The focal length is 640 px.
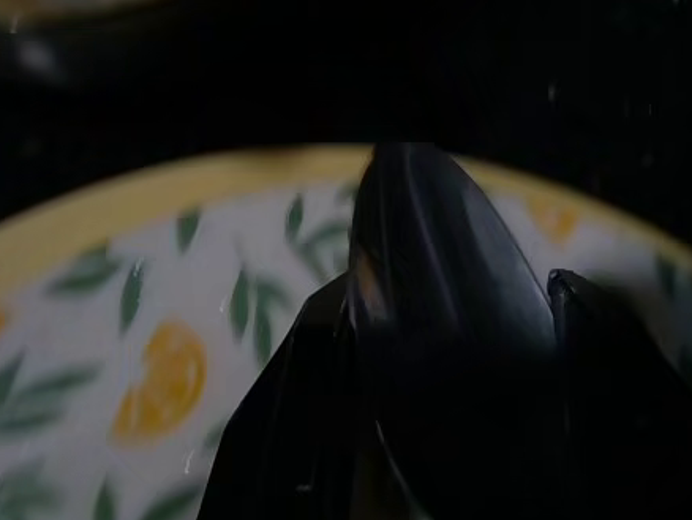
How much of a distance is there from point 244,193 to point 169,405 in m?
0.043

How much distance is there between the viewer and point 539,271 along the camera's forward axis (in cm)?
11.0

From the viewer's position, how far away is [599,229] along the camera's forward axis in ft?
0.399

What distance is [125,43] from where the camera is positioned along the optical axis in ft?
0.466

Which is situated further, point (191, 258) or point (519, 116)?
point (519, 116)

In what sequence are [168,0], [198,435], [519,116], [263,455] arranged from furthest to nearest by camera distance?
[519,116] > [168,0] > [198,435] > [263,455]

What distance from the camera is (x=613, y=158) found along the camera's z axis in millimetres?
162

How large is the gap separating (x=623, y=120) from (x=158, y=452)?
0.141m

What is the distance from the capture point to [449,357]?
9.6 cm

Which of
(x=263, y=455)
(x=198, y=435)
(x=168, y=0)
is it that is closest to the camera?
(x=263, y=455)

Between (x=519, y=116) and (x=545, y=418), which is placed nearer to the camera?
(x=545, y=418)

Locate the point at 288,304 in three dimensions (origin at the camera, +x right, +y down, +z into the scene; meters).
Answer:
(-0.010, 0.008, 0.120)

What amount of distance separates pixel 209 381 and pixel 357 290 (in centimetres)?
3.3

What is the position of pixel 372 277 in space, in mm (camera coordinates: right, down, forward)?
(5, 3, 105)

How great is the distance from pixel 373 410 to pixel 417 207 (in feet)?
0.116

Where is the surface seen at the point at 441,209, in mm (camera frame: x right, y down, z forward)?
(17, -9, 109)

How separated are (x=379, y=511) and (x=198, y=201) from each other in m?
0.070

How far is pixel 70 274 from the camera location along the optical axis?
0.415ft

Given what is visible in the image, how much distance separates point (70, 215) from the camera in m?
0.131

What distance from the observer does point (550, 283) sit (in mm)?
105

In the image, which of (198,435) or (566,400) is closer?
(566,400)

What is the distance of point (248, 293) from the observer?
122 mm
